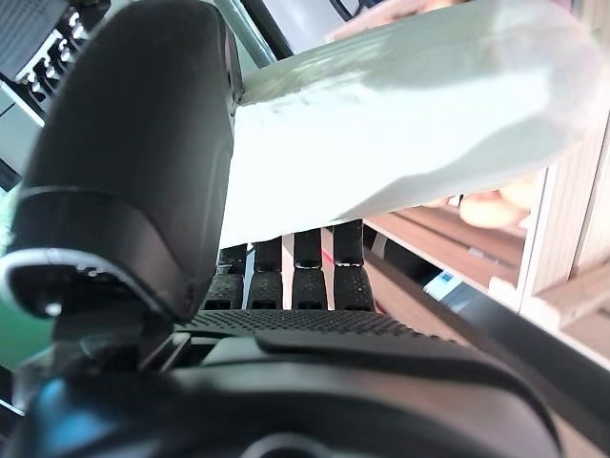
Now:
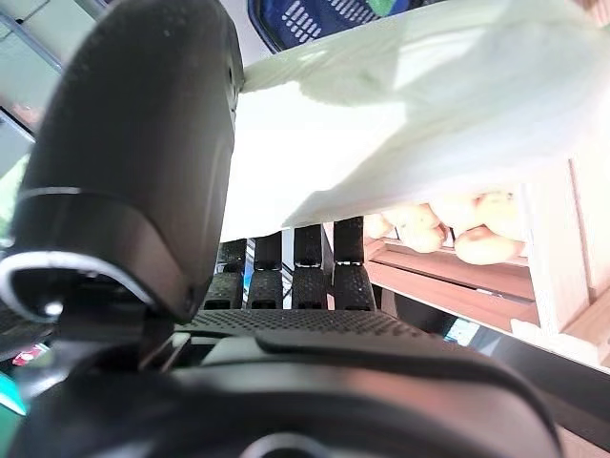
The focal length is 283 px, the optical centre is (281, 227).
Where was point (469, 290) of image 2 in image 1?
[461, 248]
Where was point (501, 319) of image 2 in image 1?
[482, 276]
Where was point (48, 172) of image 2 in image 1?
on the gripper
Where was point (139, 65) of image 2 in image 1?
on the gripper
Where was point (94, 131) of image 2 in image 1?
on the gripper
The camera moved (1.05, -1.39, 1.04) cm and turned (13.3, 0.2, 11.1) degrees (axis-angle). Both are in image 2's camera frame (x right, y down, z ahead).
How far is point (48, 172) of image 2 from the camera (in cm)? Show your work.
In image 1: it moves with the camera, so can't triangulate
Estimated depth ~ 4.4 cm
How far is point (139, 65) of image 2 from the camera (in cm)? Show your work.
In image 1: it moves with the camera, so can't triangulate
Estimated depth ~ 5.1 cm
